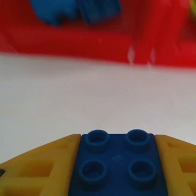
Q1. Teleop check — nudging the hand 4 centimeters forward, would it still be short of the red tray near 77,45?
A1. Yes.

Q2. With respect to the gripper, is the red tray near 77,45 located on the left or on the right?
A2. Left.

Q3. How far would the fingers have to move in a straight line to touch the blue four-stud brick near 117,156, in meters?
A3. ~0.024 meters.

